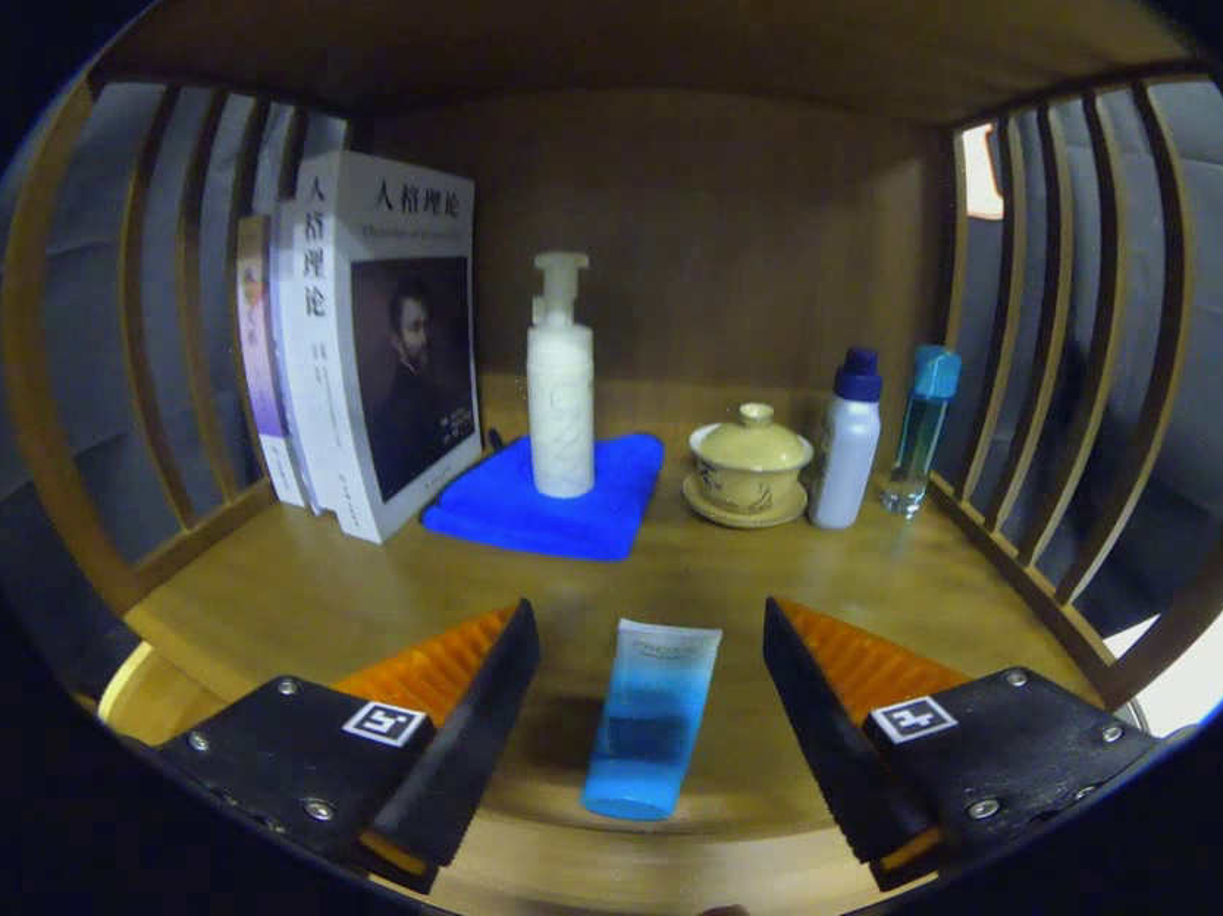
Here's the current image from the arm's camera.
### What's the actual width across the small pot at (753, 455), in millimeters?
75 millimeters

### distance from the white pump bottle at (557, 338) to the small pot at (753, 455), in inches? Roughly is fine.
6 inches

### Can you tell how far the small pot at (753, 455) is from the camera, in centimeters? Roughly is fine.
28 centimeters

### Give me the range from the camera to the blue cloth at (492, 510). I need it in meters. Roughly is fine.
0.28 meters

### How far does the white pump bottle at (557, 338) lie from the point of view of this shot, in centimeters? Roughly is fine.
29 centimeters

